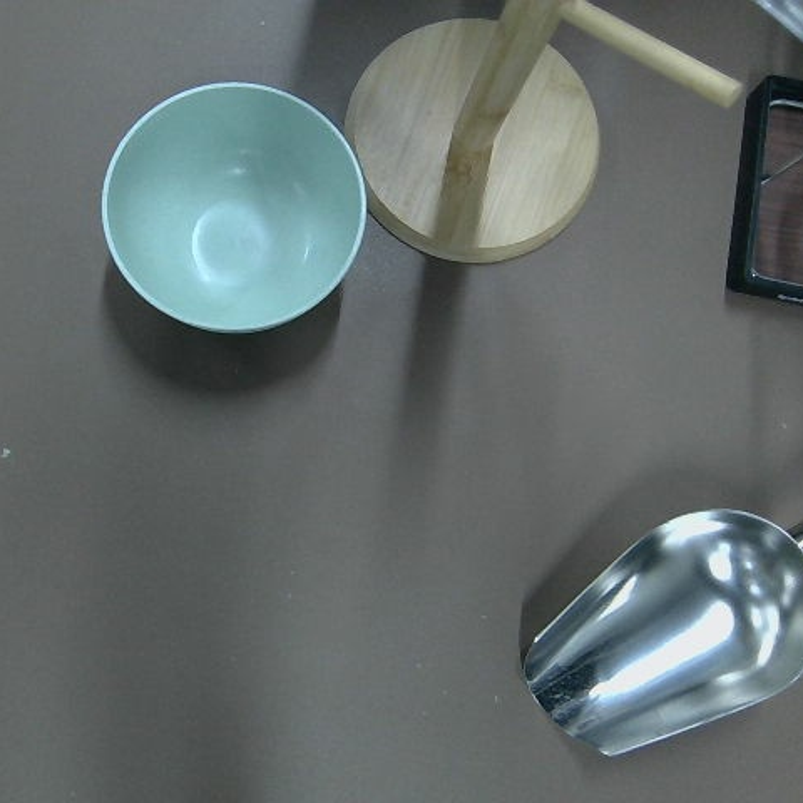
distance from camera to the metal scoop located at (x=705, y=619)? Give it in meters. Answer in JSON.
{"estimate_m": 0.400}
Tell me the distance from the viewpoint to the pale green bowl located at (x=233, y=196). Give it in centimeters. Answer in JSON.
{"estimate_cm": 44.1}
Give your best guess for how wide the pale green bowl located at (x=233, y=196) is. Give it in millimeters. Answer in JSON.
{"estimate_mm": 133}
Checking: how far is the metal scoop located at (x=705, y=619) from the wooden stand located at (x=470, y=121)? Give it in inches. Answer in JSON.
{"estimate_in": 11.4}
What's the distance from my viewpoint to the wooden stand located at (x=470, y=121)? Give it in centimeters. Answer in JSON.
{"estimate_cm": 42.0}
